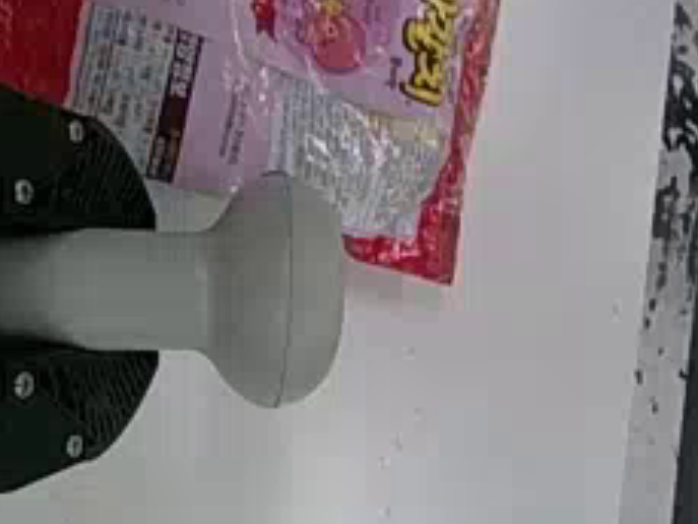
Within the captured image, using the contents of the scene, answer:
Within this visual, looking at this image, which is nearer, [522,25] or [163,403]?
[163,403]

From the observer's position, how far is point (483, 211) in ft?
1.324

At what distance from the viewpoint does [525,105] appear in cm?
42.5

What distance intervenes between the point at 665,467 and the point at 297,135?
6.163 feet

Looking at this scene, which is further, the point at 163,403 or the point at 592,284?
the point at 592,284

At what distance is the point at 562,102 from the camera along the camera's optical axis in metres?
0.444

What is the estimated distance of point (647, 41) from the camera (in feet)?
1.637

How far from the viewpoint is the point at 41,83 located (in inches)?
8.94

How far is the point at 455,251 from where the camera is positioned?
0.353m

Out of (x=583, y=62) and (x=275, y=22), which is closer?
(x=275, y=22)

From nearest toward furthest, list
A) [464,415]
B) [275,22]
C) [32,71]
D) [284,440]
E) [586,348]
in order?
[32,71]
[275,22]
[284,440]
[464,415]
[586,348]

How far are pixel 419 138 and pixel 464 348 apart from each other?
14.0 centimetres

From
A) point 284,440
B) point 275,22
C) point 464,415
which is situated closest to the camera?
point 275,22

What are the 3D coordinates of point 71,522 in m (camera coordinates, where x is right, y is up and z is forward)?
(-0.116, -0.109, 0.275)

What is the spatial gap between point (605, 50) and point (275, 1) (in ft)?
0.959

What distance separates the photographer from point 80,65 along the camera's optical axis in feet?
0.758

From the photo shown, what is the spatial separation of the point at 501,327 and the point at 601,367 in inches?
4.20

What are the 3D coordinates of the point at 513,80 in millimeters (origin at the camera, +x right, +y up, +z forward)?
(104, 115, 419)

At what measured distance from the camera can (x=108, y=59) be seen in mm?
234

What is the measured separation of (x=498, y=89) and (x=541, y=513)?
0.909 ft

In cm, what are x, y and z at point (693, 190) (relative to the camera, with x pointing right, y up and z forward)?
(99.7, 20.7, 189.3)

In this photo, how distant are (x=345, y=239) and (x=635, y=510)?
173.0cm

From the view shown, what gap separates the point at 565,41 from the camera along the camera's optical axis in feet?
1.466
